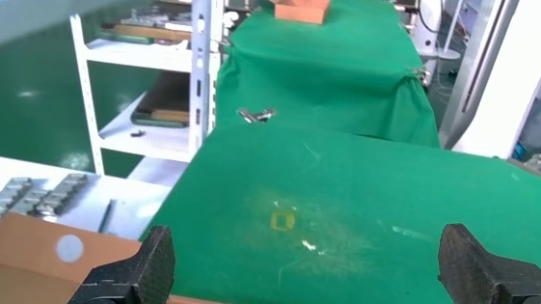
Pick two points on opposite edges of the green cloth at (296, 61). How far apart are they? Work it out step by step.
Real size ≈ 60.1 cm
Edges: (229, 56), (415, 72)
Apparent size = √((415 - 229)² + (72 - 56)²) = 187 px
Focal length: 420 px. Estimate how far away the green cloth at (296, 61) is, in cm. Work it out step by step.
Depth = focal length × real size / apparent size = 420 × 60.1 / 187 = 135.0 cm
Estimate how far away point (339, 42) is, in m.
1.515
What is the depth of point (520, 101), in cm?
186.8
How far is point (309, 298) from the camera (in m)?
0.482
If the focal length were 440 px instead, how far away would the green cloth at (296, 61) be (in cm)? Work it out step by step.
Depth = focal length × real size / apparent size = 440 × 60.1 / 187 = 141.4 cm
